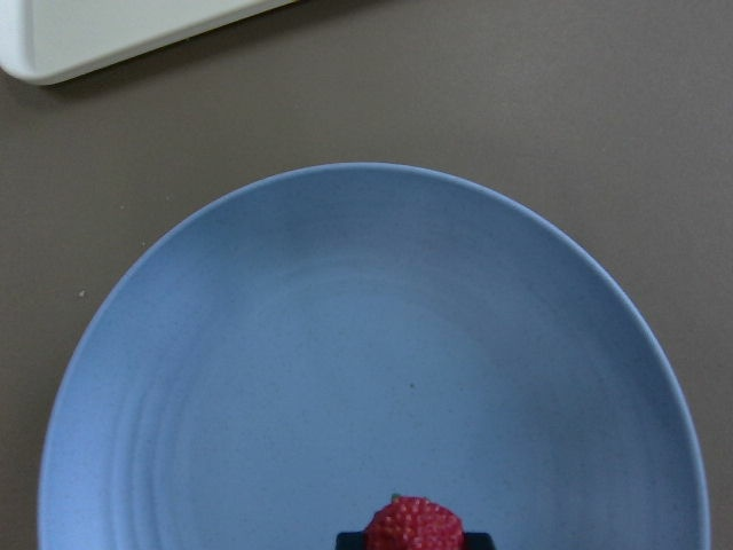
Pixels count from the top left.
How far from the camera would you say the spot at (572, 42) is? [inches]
about 9.0 in

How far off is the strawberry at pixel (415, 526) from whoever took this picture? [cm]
about 11.5 cm

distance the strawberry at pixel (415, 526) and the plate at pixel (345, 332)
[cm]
about 10.2 cm

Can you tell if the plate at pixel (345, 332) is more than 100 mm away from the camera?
yes

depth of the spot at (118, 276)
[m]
about 0.245 m

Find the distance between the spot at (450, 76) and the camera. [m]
about 0.236 m

